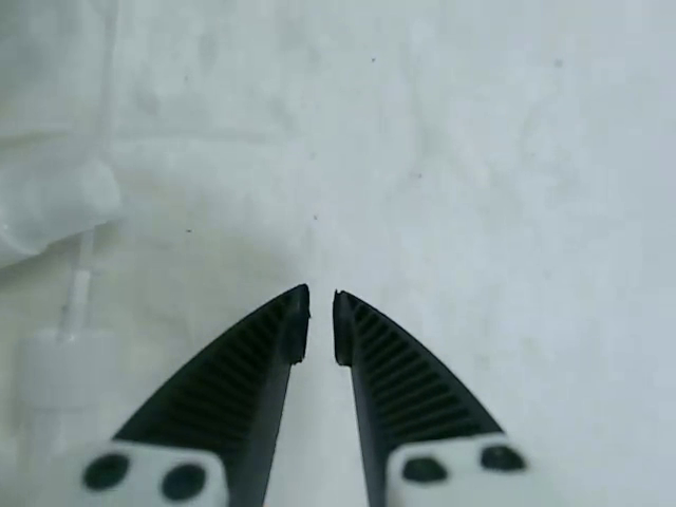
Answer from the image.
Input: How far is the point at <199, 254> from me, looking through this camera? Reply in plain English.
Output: The distance from the camera to the point at <199, 254> is 16.7 centimetres.
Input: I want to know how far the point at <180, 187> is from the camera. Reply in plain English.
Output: Looking through the camera, the point at <180, 187> is about 16.5 centimetres away.
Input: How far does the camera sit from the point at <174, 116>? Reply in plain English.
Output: Relative to the camera, the point at <174, 116> sits at a depth of 16.2 centimetres.
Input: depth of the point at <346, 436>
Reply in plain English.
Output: The point at <346, 436> has a depth from the camera of 18.1 centimetres.
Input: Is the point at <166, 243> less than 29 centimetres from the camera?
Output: Yes
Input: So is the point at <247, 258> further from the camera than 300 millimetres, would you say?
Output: No
